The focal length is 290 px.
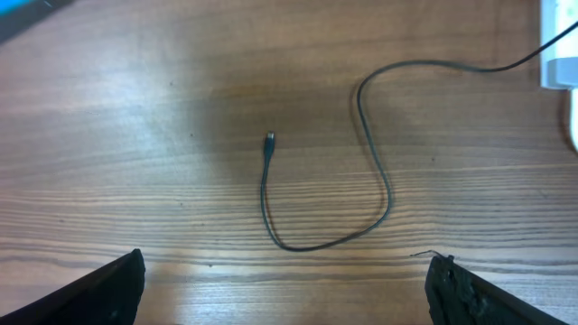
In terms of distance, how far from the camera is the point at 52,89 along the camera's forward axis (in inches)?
17.65

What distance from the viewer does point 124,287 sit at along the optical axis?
8.3 cm

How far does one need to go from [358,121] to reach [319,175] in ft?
0.296

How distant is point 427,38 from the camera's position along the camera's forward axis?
1.238 feet

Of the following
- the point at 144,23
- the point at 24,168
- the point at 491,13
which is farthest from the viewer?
the point at 24,168

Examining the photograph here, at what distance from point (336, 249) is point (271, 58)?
0.915 ft

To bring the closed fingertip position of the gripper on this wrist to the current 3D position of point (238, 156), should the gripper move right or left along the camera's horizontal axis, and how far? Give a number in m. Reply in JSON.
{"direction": "left", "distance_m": 0.067}

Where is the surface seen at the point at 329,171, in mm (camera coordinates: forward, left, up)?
(400, -59, -14)

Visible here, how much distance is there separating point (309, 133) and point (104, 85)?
1.037ft

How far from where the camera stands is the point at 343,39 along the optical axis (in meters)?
0.390

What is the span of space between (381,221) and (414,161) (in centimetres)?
9.1

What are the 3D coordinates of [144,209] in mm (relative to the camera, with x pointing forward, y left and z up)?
(437, 213, -72)

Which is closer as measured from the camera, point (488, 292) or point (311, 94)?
point (488, 292)

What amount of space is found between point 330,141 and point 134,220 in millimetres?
314

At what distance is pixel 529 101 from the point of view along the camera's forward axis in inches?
14.38

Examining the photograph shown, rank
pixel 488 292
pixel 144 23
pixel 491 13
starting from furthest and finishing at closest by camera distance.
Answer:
1. pixel 144 23
2. pixel 491 13
3. pixel 488 292

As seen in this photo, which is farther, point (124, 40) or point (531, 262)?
point (124, 40)

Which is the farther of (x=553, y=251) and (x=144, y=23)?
(x=144, y=23)

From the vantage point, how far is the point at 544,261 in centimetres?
37.1

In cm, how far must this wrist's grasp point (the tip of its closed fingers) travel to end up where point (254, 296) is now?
36.7

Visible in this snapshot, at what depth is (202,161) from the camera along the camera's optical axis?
422 millimetres

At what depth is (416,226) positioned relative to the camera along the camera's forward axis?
15.31 inches

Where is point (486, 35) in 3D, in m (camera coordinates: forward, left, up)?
(0.368, -0.254, 0.160)

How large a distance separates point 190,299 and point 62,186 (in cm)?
26.4

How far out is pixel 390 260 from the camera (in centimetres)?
39.6

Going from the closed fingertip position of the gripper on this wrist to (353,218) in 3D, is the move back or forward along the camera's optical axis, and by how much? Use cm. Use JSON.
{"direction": "forward", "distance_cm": 30.4}

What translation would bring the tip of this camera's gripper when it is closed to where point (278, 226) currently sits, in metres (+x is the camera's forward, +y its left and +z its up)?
(0.318, 0.010, -0.056)
